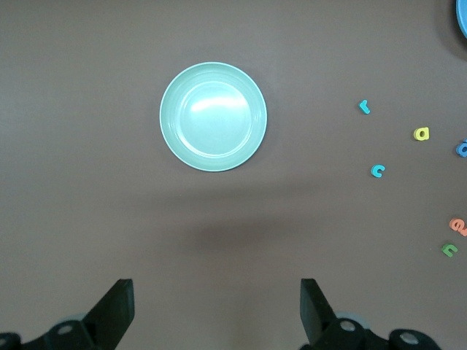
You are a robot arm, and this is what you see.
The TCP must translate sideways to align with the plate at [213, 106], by 1.3 in left.
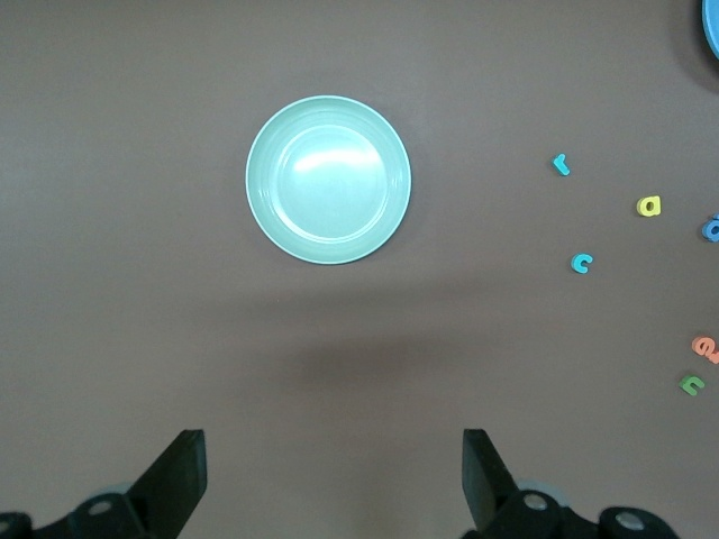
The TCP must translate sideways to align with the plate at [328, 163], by 1.3 in left.
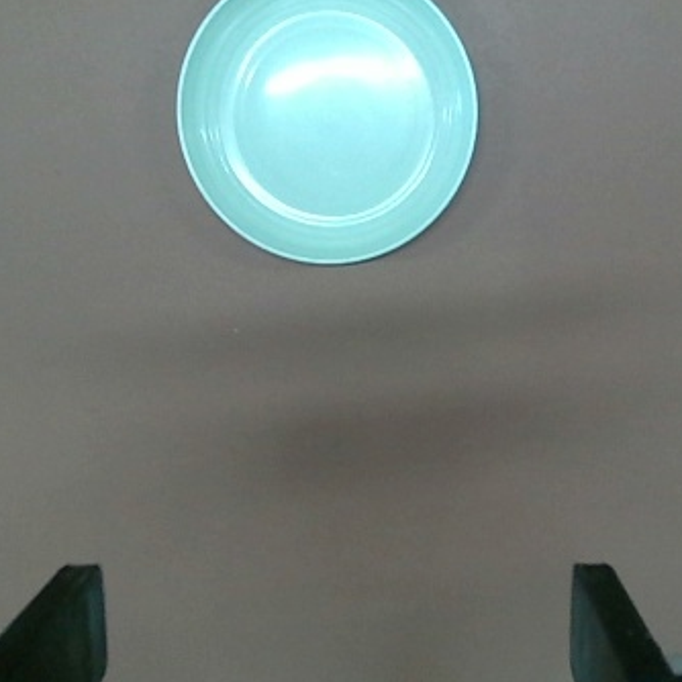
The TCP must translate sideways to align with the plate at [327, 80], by 1.3 in left.
